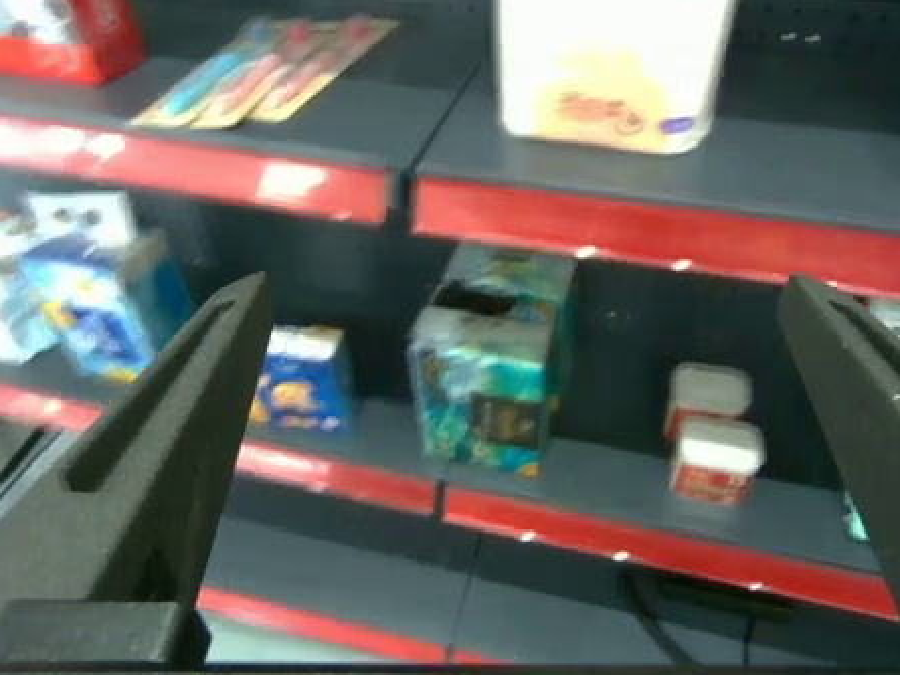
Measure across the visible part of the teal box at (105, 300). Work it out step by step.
True size ~ 16.0 cm
Opposite edges: (55, 328), (174, 262)
Apparent size = sqrt((174 - 55)**2 + (328 - 262)**2) = 136 px
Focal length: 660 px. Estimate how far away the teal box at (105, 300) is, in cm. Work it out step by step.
Depth = focal length * true size / apparent size = 660 * 16.0 / 136 = 77.6 cm
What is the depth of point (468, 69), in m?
0.601
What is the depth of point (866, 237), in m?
0.428
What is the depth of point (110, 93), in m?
0.564
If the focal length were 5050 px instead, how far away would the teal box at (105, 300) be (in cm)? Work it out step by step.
Depth = focal length * true size / apparent size = 5050 * 16.0 / 136 = 594.1 cm
